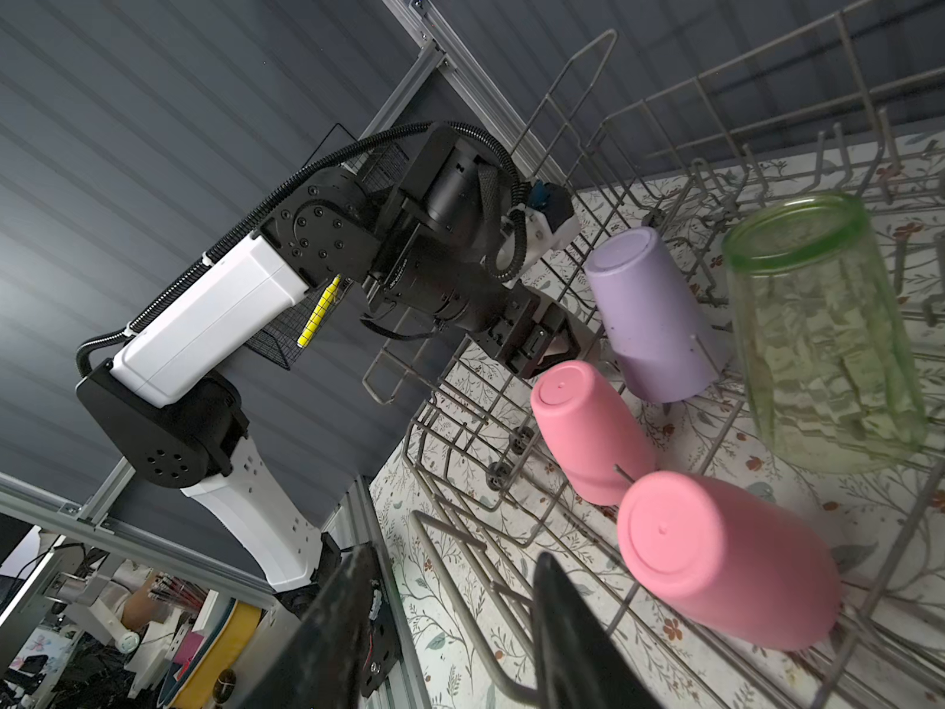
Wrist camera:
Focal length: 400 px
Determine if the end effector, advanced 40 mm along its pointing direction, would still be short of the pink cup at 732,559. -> yes
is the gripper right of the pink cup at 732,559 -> no
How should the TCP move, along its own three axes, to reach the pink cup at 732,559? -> right: 12.8 cm, down: 7.5 cm and forward: 6.1 cm
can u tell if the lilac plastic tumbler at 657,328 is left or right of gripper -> right
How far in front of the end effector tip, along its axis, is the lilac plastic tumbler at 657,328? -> 22.5 cm
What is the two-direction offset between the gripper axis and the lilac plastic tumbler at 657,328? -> right: 15.9 cm and down: 3.9 cm
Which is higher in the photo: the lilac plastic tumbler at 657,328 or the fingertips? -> the lilac plastic tumbler at 657,328
